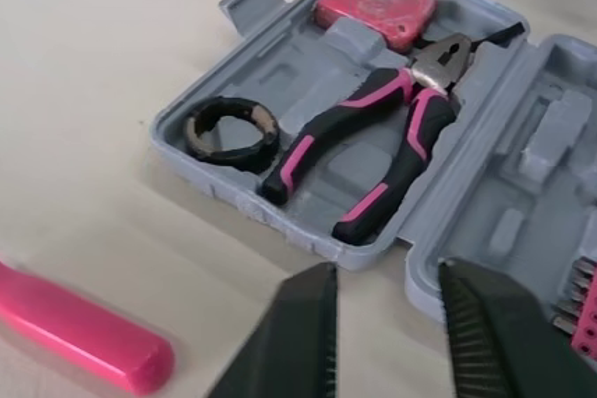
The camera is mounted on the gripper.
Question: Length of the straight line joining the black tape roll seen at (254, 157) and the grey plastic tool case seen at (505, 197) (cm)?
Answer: 11.6 centimeters

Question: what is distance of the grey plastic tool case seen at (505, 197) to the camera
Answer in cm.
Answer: 25.0 centimeters

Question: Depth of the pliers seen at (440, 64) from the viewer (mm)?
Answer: 297 millimeters

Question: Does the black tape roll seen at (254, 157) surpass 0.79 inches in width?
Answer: yep

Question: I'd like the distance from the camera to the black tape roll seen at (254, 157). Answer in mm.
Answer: 251 millimeters

